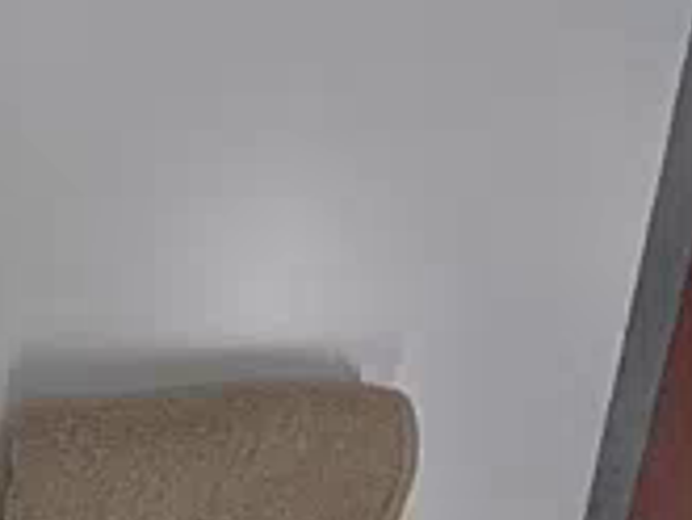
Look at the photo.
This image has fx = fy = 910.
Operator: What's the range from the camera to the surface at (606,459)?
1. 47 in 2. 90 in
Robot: 2. 90 in
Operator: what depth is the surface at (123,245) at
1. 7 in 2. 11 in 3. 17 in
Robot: 2. 11 in
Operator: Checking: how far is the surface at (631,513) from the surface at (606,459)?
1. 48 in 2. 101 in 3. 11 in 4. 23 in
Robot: 3. 11 in
